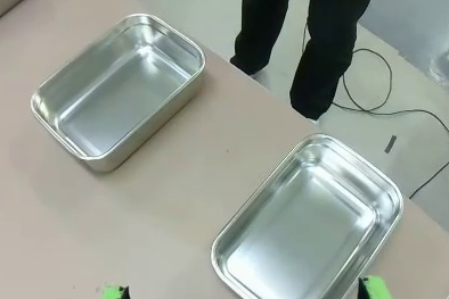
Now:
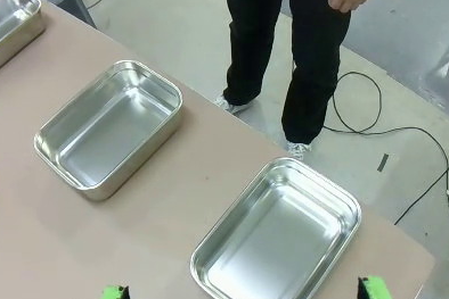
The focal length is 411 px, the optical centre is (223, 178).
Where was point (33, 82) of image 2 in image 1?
[33, 36]
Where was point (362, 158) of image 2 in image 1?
[370, 138]
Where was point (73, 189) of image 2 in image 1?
[74, 158]
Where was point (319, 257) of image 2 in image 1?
[351, 250]
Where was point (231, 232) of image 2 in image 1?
[255, 216]
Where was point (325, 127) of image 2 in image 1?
[334, 104]
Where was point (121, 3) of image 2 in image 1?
out of view
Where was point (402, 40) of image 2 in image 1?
[415, 21]
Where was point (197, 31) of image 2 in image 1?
out of view
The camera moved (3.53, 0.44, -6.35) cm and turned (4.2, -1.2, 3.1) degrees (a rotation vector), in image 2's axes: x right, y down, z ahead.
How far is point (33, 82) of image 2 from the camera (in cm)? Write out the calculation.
Same point in image 1: (33, 36)
Lens distortion: too large to triangulate
Depth by eye ≈ 61.0 cm
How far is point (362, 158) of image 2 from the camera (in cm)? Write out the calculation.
Same point in image 1: (370, 138)
Lens distortion: too large to triangulate
Depth by eye ≈ 157.9 cm
